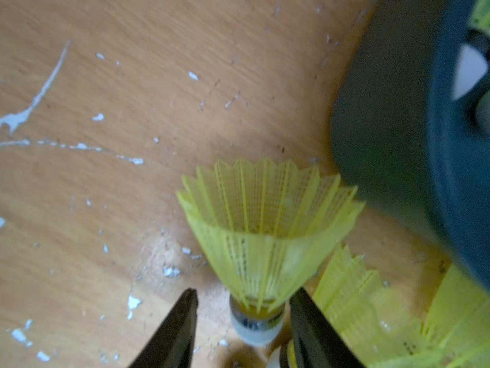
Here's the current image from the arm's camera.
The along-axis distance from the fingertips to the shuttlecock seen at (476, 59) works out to 0.044 m.
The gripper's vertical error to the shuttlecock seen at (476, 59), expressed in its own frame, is 0.093 m up.
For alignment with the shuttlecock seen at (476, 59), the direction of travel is right.
